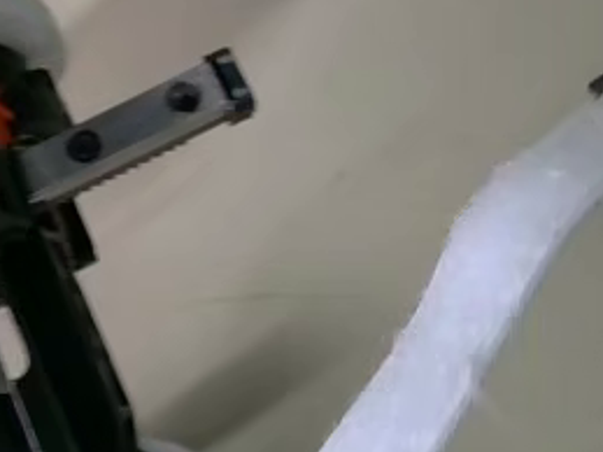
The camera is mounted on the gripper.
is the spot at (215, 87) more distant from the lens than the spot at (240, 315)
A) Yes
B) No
B
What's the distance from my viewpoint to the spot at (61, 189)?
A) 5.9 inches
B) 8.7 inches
A
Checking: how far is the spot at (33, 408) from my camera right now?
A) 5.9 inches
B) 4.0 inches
A
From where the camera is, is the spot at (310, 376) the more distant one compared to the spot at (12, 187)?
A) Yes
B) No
A
